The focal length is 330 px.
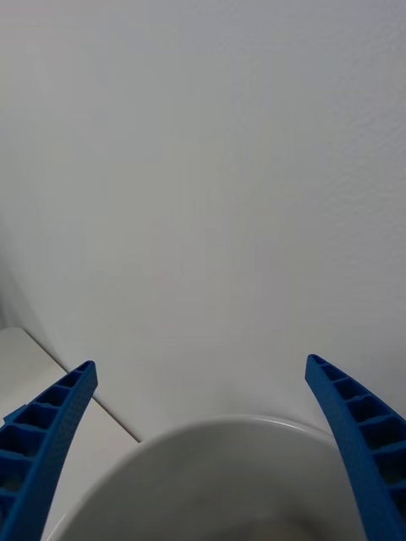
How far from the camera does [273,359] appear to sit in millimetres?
207

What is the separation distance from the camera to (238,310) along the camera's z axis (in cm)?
21.3

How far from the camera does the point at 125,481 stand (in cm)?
20.7

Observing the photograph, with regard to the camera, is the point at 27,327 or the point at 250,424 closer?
the point at 250,424

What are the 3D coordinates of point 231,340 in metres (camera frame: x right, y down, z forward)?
(0.020, 0.048, 0.229)

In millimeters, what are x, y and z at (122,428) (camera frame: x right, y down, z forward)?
(-118, 234, 488)

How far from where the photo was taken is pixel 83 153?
0.884ft

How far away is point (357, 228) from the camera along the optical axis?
142mm

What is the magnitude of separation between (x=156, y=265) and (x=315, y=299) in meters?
0.131

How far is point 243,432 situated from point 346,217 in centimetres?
15.6

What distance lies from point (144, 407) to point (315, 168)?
1.173ft

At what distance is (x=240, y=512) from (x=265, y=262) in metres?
0.188

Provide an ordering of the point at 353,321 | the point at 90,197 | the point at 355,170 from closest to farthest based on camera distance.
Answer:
the point at 355,170 → the point at 353,321 → the point at 90,197

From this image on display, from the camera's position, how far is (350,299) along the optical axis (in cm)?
15.7

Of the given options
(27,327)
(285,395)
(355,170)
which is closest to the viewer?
(355,170)

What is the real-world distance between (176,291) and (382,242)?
0.499 feet

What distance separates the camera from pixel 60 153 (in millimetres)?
297

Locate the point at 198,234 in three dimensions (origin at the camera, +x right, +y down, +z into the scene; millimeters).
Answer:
(-2, -23, 212)

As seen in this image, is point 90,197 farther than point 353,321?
Yes

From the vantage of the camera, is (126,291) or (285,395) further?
(126,291)

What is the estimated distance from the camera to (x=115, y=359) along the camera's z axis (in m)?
0.408

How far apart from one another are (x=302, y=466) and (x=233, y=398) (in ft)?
0.222

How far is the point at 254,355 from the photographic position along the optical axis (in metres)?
0.219
